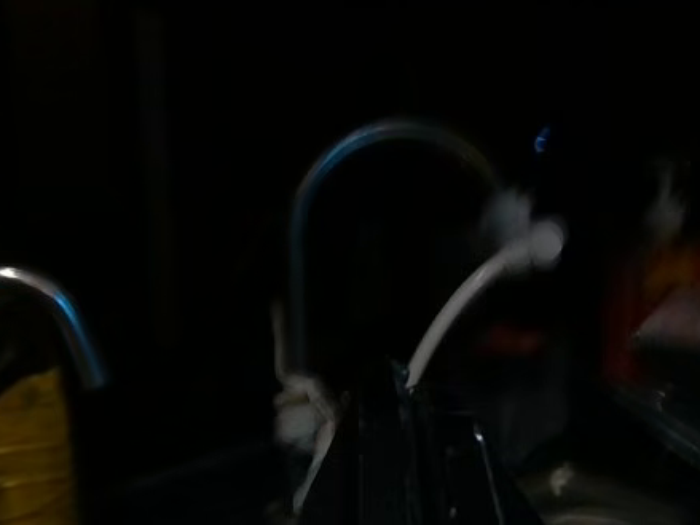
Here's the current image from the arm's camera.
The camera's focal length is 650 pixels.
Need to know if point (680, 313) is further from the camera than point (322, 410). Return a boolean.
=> true
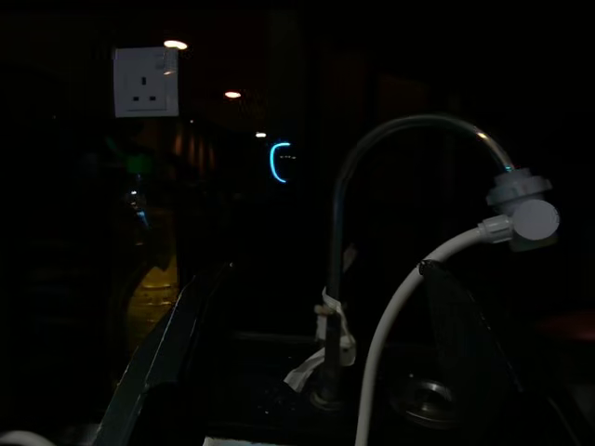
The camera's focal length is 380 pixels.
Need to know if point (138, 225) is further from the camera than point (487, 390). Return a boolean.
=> true
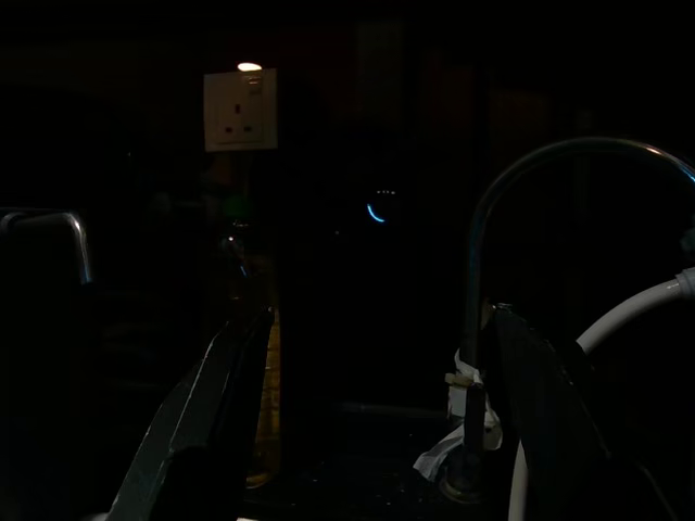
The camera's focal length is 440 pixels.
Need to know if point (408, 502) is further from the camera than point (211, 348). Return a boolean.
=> true
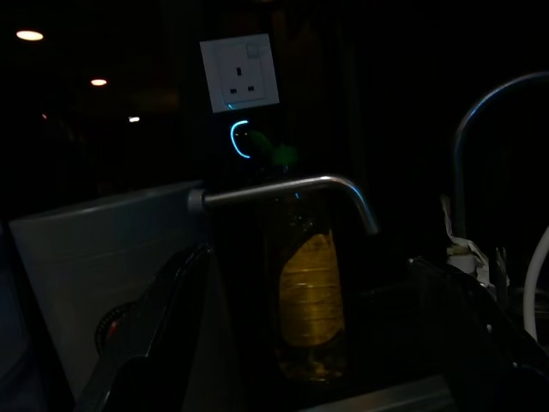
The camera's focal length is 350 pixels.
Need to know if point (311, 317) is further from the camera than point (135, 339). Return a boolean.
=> true
